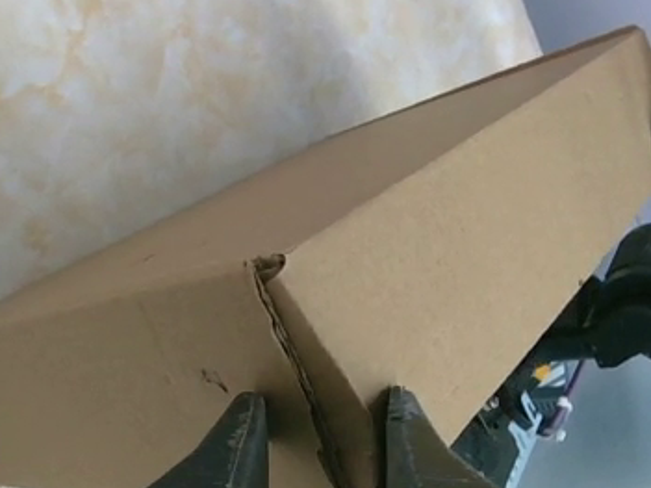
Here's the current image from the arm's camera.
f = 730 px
Along where the gripper points, the separation between its tips and the cardboard at column 410, row 251 is 1.2in.
The arm's lateral step to align the jaws with the cardboard at column 410, row 251 is 0.7in right.
